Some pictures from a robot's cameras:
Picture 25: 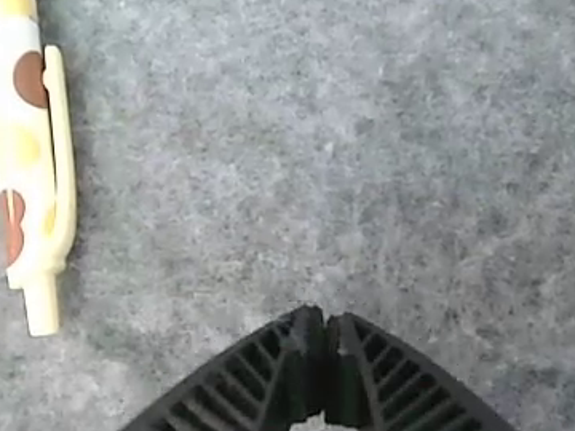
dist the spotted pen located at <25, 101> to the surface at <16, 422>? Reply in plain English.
That's roughly 6.4 centimetres.
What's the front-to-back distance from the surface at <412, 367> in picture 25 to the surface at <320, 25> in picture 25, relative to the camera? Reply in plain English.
That's about 4.3 centimetres.
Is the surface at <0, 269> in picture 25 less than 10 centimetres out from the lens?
No
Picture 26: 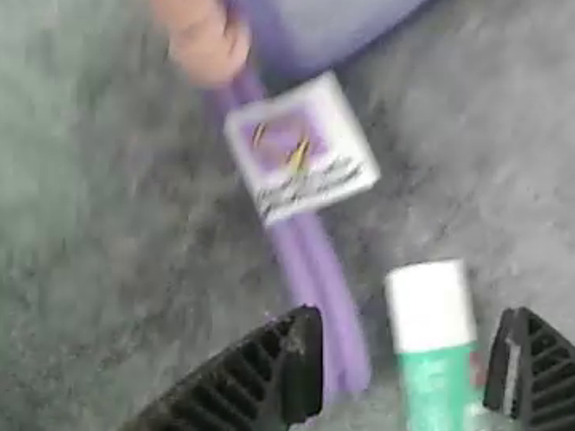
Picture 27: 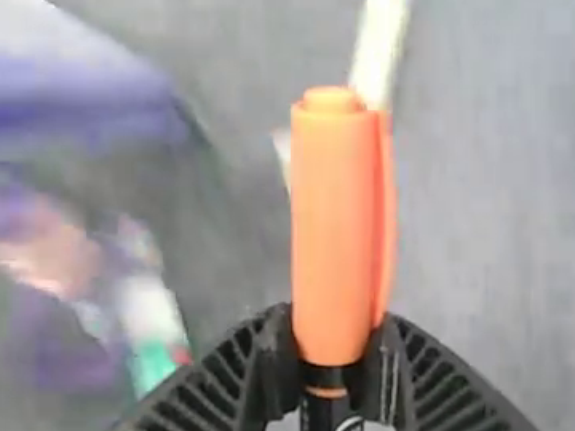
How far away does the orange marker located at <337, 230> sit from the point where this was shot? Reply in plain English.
Maybe 11.2 centimetres.
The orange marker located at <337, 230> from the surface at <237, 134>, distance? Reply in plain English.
Best guess: 18.6 centimetres.
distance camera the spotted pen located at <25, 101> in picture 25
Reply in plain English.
15.3 centimetres, roughly.
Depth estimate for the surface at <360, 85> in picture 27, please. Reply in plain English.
I'd say 30.2 centimetres.
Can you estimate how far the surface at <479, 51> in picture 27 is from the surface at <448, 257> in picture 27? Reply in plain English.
About 9.7 centimetres.
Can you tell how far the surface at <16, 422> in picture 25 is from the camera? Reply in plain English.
Maybe 15.1 centimetres.
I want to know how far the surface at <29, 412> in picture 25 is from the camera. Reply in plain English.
Roughly 15.1 centimetres.
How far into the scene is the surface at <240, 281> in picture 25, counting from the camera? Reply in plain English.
About 14.6 centimetres from the camera.
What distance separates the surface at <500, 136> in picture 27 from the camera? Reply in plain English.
It's roughly 29.5 centimetres from the lens.
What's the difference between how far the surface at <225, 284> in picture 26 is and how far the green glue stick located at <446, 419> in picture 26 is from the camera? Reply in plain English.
Around 2.8 centimetres, I think.
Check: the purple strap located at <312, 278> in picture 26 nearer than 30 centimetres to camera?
Yes
